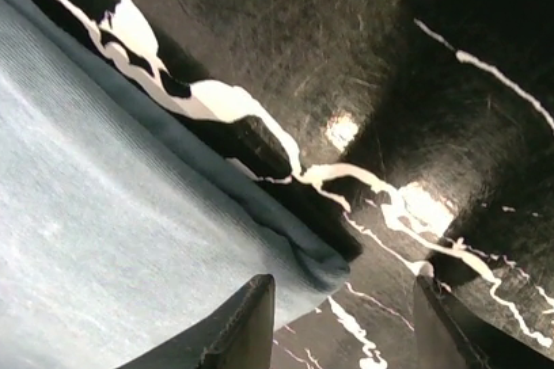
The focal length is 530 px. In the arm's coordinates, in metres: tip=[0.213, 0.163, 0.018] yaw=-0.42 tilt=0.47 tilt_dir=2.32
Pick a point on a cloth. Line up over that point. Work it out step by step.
Cloth: at (79, 229)
Going straight down, the gripper lands at: (357, 266)
Offset right in the image ≈ -0.109 m
Offset up in the image ≈ -0.016 m, ignoring height (the point only appears above the landing spot because of the viewpoint)
Image right, in the arm's axes = (cos(yaw), sin(yaw)) = (cos(-0.42), sin(-0.42)) = (0.913, -0.408)
Image up, in the arm's axes = (-sin(yaw), cos(yaw)) = (0.408, 0.913)
Move = offset right * image right + offset up * image up = -0.109 * (0.913, -0.408) + (-0.016) * (0.408, 0.913) = (-0.106, 0.030) m
New position = tip + move = (0.213, 0.163) + (-0.106, 0.030) = (0.107, 0.193) m
Distance to move = sqrt((-0.106)^2 + 0.030^2) = 0.110 m
Lined up before the move (within 0.02 m)? 0.110 >= 0.02, so no
